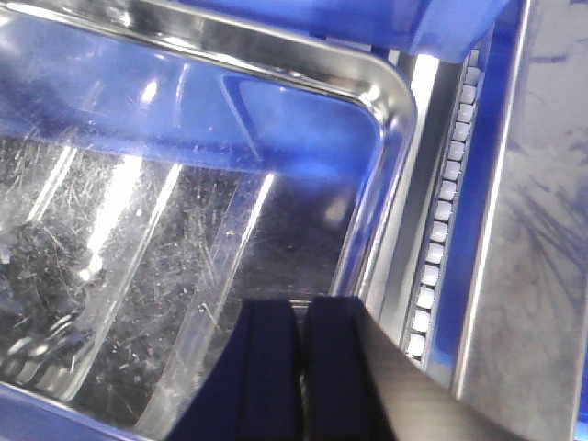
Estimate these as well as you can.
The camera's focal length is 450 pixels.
[request] Next, the distance between the silver tray @ (185,231) and point (495,175).
[reply] It comes to 13.3 centimetres.
[request] what is distance of the silver tray @ (185,231) to the camera
[reply] The camera is 20.9 centimetres from the silver tray @ (185,231).
[request] depth of point (99,75)
[reply] Point (99,75) sits about 23.3 centimetres away.
[request] Camera-to-point (290,58) range?
[reply] Estimated at 22.5 centimetres.
[request] Is point (306,118) nearer than 40 centimetres to the camera or not?
[reply] Yep.
[request] Say the depth of point (367,42).
[reply] 21.8 centimetres.
[request] Identify the one closer to the camera: point (495,175) or point (439,30).
[reply] Closer: point (495,175)
